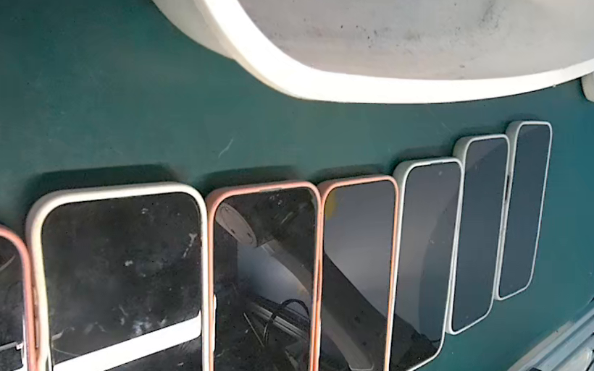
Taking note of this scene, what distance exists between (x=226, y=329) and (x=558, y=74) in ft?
0.754

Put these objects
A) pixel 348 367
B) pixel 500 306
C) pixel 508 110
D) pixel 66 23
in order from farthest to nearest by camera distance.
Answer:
pixel 500 306 → pixel 508 110 → pixel 348 367 → pixel 66 23

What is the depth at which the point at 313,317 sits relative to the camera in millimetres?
289

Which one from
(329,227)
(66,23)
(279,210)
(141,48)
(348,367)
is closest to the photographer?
(66,23)

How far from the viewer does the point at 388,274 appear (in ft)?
1.110

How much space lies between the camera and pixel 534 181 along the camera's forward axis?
1.574ft

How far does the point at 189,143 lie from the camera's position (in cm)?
22.2

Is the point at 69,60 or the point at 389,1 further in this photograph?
the point at 389,1

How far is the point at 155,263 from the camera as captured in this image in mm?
210

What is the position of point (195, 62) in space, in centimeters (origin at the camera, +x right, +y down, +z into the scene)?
(-4.6, -5.0, 21.8)

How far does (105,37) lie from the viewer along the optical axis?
0.189 metres

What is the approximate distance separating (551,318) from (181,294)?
0.514 metres

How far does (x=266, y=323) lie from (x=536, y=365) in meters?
0.436

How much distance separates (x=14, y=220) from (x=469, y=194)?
330 mm

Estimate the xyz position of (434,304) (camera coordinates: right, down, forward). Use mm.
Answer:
(107, 90, 387)

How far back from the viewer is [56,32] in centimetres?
17.7

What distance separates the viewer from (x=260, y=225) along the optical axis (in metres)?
0.250

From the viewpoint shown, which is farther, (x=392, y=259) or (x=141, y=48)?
(x=392, y=259)

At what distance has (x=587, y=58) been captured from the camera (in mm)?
317

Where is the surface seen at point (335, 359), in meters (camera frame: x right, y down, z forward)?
(0.023, 0.106, 0.310)

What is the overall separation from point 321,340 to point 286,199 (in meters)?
0.093

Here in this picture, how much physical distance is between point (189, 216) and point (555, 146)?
0.424 meters
